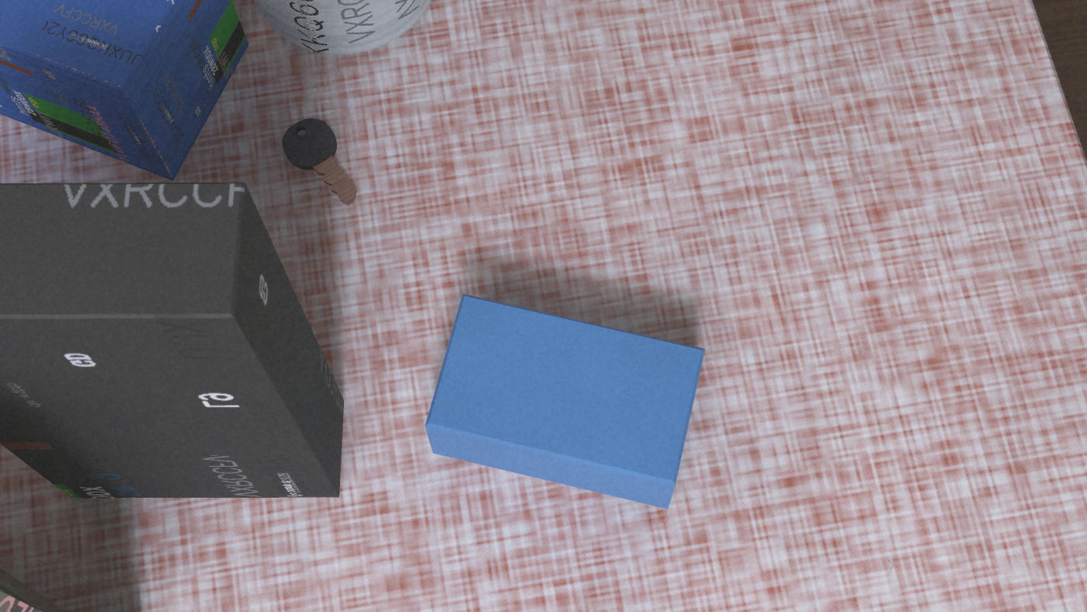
Q1. Please compare the key seen at x=317, y=155 and point x=20, y=391 and say which is nearer to the camera.
A1. point x=20, y=391

Q2. Measure how much further back point x=480, y=457 is relative to the box seen at x=158, y=346. Report lengths in inches. Leave out the unit.
A2. 5.7

Q3. So how far away from us is point x=832, y=130 in this picture in inches? Leave out the unit.
A3. 22.7

Q4. How much more remote from the camera is point x=534, y=596 than point x=7, y=425 in inches? Leave out the unit.
A4. 2.9

Q5. Let me know the depth of the block seen at x=564, y=401. Report lengths in inches. Leave out the unit.
A5. 19.7

